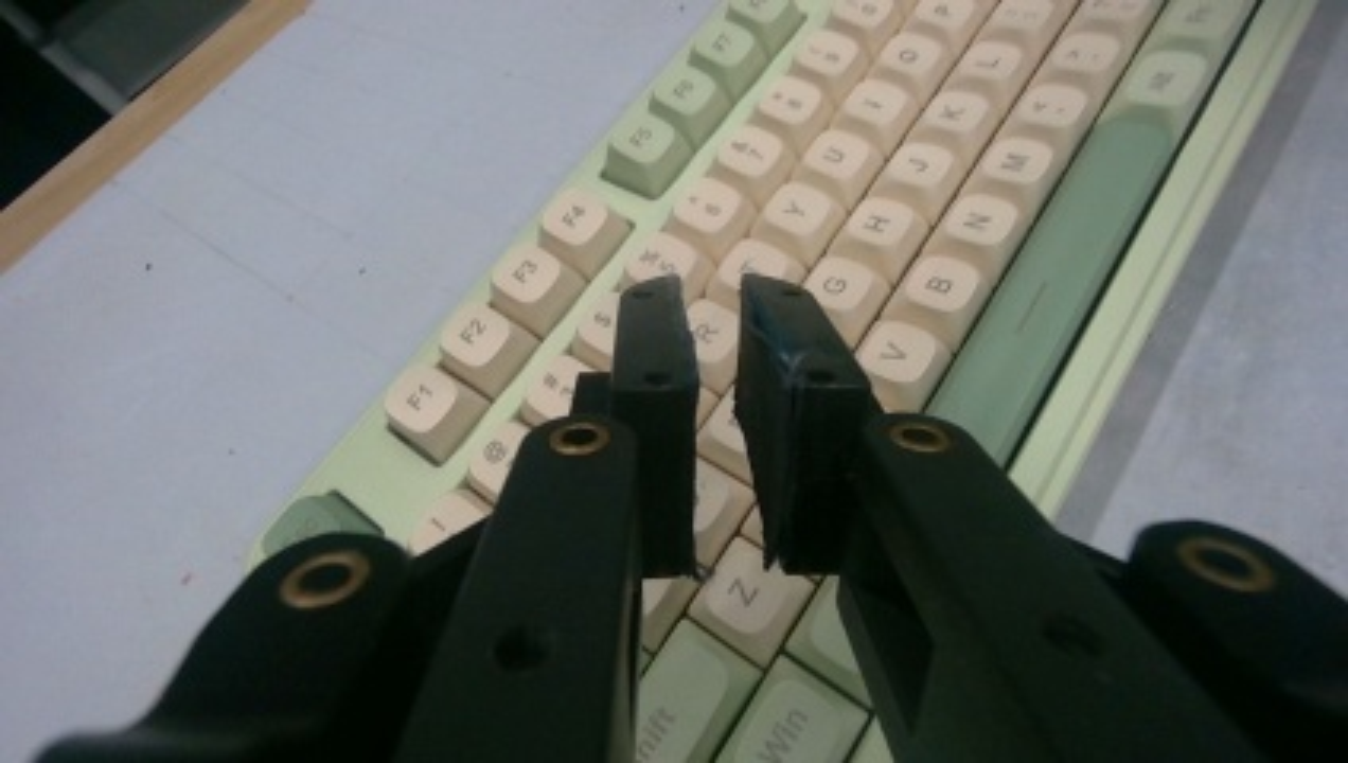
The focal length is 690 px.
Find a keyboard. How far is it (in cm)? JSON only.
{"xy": [952, 160], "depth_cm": 16.0}
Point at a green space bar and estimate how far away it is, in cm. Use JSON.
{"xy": [1022, 338], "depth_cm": 13.6}
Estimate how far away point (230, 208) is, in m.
0.277
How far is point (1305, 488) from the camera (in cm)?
13.7
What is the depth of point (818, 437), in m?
0.083
